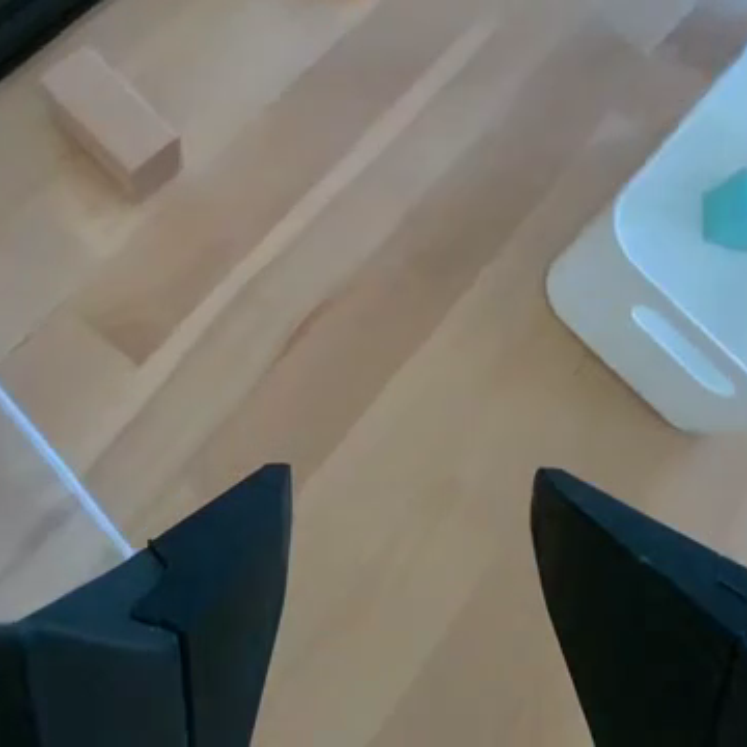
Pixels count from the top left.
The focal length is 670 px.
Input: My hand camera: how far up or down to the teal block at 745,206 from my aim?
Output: Jog 0.8 inches up.
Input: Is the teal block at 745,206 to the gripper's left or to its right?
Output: From what I can see, right.
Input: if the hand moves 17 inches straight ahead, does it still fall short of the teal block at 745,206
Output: no
